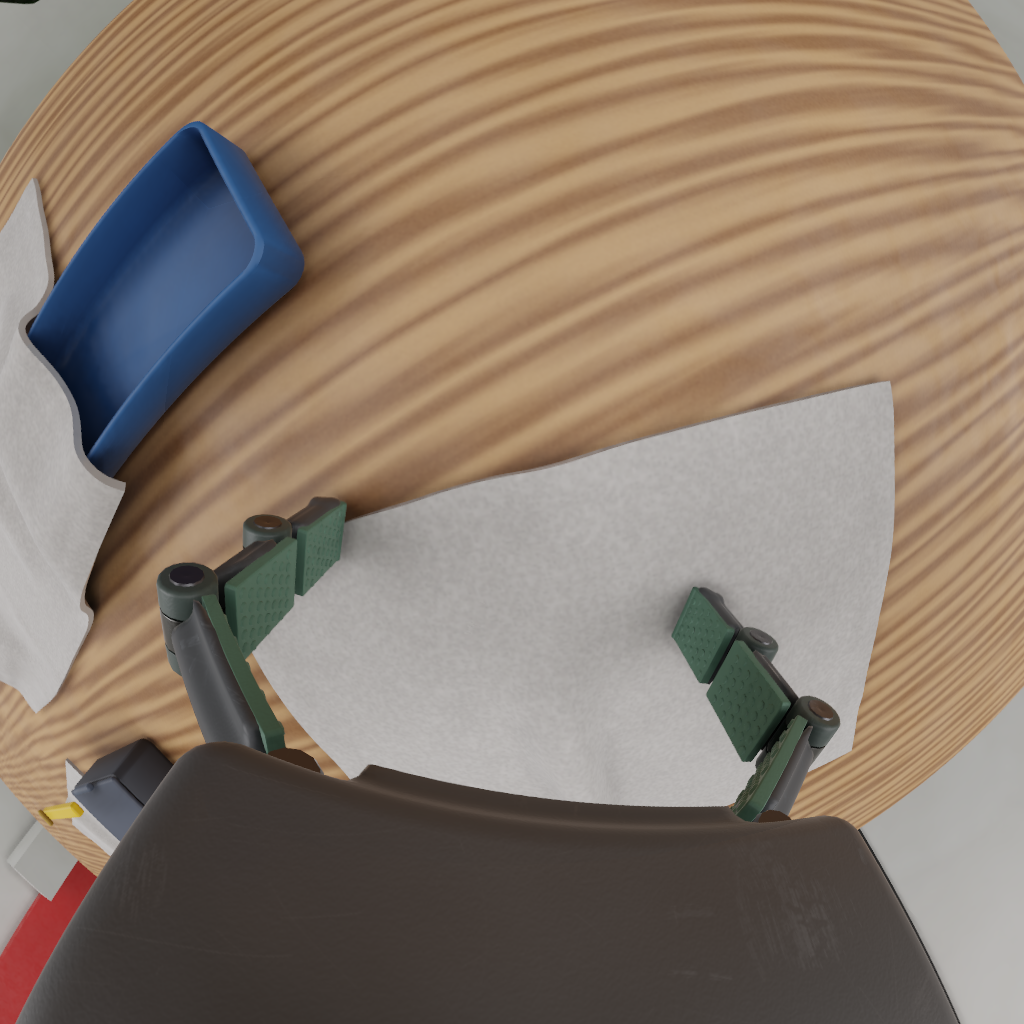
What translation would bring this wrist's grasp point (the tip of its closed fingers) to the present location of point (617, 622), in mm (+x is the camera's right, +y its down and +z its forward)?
(40, 21, 7)

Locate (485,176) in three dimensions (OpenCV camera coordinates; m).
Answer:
(-0.009, -0.119, 0.128)

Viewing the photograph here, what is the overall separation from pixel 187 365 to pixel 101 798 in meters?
0.33

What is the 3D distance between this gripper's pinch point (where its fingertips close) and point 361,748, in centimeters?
13.1

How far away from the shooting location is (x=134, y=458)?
0.525 ft

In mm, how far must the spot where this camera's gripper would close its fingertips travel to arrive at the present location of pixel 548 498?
33

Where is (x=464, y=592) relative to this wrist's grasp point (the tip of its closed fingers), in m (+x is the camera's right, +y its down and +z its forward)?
(-0.021, 0.007, 0.003)

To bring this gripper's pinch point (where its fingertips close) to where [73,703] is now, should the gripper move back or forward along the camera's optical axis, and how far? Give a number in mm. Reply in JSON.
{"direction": "forward", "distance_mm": 52}

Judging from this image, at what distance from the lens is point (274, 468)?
16.2 cm

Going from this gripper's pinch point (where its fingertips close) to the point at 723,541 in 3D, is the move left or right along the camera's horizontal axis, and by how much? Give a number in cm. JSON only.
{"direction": "right", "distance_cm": 8.1}

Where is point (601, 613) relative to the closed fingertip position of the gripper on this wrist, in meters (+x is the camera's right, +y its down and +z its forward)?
(0.033, 0.016, 0.005)

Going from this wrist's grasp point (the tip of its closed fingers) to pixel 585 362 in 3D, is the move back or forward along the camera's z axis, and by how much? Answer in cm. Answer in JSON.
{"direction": "back", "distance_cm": 2.0}

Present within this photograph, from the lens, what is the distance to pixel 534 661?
0.18 meters

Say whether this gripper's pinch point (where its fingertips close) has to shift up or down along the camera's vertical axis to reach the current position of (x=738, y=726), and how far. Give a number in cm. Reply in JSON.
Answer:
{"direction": "down", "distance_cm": 4.1}

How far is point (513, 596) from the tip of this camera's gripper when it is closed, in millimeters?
10

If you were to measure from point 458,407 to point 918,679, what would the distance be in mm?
330

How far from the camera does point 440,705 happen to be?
189 mm

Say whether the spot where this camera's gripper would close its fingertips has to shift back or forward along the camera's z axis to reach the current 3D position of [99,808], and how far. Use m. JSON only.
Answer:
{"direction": "forward", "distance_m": 0.022}

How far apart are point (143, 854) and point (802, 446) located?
0.20 metres

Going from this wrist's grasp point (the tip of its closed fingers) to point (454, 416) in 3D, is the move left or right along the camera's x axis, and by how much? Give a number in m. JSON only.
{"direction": "left", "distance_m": 0.023}
